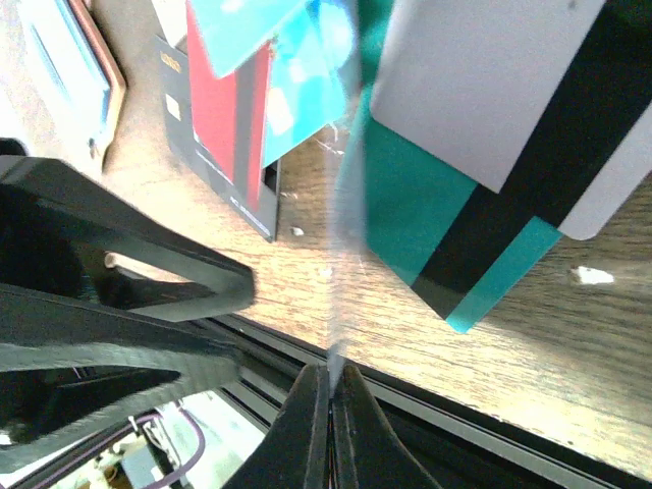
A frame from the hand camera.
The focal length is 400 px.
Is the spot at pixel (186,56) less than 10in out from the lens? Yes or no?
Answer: Yes.
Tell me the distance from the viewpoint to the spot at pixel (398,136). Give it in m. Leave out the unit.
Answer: 0.093
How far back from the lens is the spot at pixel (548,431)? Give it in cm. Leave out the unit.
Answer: 9.6
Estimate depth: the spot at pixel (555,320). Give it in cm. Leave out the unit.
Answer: 8.3
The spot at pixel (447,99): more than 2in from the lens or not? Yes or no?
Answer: Yes.
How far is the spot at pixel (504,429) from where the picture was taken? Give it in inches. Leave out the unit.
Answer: 4.2
